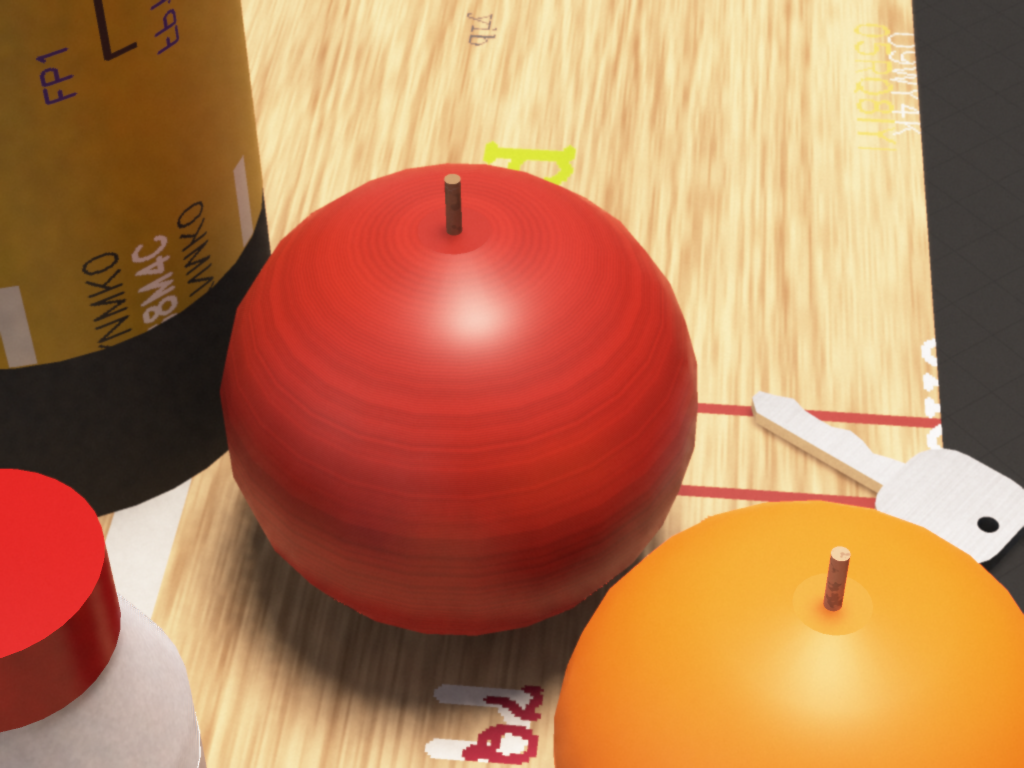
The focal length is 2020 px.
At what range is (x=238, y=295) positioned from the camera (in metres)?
0.37

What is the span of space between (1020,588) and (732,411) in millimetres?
65

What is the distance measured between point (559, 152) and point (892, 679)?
210 mm

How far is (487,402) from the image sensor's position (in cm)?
30.2

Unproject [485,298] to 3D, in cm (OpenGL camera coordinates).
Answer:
(-0.4, 1.3, -30.6)

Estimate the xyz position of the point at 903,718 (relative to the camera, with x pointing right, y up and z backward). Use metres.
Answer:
(0.050, -0.043, -0.259)

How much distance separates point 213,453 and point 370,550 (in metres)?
0.08

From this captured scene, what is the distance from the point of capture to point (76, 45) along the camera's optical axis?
0.30 meters

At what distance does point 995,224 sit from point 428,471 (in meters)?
0.18

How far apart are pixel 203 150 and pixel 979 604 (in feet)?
0.49

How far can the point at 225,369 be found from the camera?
33.0 centimetres

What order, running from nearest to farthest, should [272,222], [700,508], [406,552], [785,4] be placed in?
[406,552] → [700,508] → [272,222] → [785,4]

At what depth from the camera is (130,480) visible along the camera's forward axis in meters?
0.37

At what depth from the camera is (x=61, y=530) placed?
9.38 inches

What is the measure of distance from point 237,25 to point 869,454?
139 millimetres

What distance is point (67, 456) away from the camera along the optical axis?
35.9 cm

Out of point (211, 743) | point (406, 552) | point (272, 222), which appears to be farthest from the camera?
point (272, 222)

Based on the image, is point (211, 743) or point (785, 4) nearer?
point (211, 743)

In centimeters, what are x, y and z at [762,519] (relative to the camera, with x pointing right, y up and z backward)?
(3.5, -1.9, -28.5)

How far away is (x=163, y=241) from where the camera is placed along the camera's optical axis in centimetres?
33.9

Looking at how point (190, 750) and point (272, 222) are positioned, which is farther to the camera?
point (272, 222)

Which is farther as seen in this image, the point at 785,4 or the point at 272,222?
the point at 785,4

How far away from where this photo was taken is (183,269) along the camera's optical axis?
0.35m
